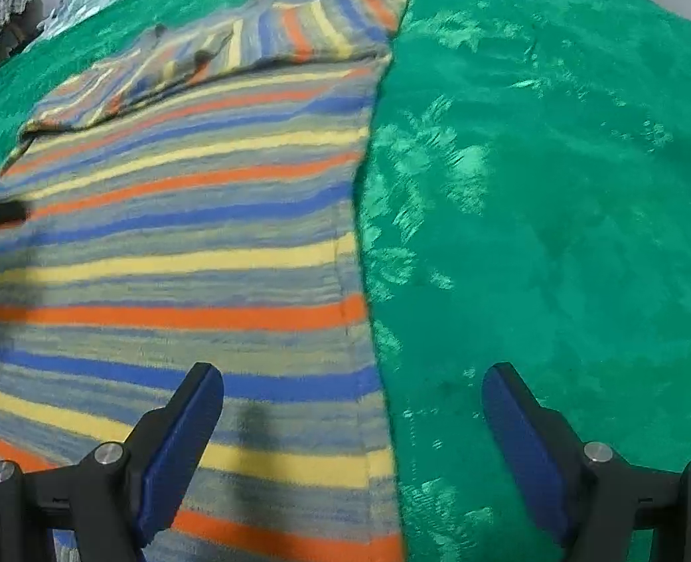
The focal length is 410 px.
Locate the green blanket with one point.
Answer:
[576, 175]

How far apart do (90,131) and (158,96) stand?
0.07 m

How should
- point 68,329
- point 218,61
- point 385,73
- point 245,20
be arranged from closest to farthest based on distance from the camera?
1. point 68,329
2. point 385,73
3. point 218,61
4. point 245,20

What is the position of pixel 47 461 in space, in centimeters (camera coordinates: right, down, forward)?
(-12.8, 7.9, 12.8)

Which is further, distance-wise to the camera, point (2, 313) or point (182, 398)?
point (2, 313)

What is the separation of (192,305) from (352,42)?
217 mm

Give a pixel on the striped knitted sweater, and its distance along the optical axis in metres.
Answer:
(186, 262), 0.172 metres

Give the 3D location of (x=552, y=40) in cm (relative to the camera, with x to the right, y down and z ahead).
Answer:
(14.9, -17.0, 22.7)

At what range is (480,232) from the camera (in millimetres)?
156

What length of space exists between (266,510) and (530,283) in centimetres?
12.0

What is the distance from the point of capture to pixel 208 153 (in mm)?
217

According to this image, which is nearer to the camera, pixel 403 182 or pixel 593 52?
pixel 403 182

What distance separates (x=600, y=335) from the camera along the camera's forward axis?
12.3 cm

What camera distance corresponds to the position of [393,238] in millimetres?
162

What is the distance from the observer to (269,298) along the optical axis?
154 mm

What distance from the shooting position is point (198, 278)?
6.51 inches

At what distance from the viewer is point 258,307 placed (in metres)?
0.15

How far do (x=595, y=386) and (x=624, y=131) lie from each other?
14.1 cm

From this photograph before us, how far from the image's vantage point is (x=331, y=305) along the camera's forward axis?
0.15 meters
